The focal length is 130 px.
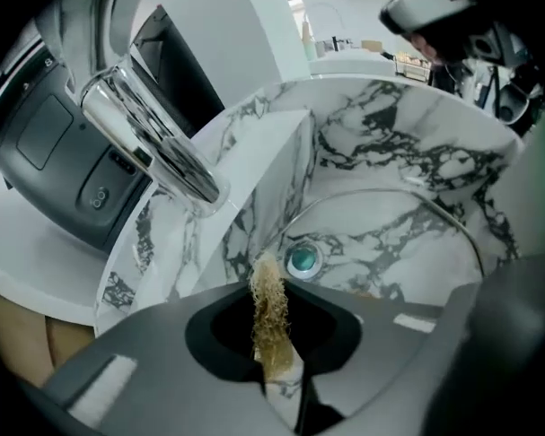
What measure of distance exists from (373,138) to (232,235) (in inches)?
9.51

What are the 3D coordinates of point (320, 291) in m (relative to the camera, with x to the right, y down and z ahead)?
(0.030, 0.046, 0.076)

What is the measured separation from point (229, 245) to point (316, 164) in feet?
0.75

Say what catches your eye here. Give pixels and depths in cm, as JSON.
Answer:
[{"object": "chrome faucet", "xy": [157, 140], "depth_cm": 6.4}, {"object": "drain", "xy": [301, 257], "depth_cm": 20.3}]

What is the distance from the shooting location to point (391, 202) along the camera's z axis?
186 mm

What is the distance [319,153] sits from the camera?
246 mm

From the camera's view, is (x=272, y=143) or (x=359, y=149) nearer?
(x=272, y=143)

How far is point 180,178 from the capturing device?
0.288ft

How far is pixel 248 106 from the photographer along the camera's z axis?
0.542 ft

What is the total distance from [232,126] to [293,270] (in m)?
0.23

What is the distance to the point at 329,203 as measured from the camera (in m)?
0.23

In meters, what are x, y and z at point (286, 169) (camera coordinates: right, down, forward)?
(0.018, -0.060, 0.159)

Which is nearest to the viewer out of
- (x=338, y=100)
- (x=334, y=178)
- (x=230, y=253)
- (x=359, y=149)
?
(x=230, y=253)

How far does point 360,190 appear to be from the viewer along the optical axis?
8.58 inches

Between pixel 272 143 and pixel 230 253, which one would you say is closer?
pixel 230 253

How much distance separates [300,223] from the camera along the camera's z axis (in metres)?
0.23

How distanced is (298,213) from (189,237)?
0.18 m

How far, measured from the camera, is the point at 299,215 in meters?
0.24
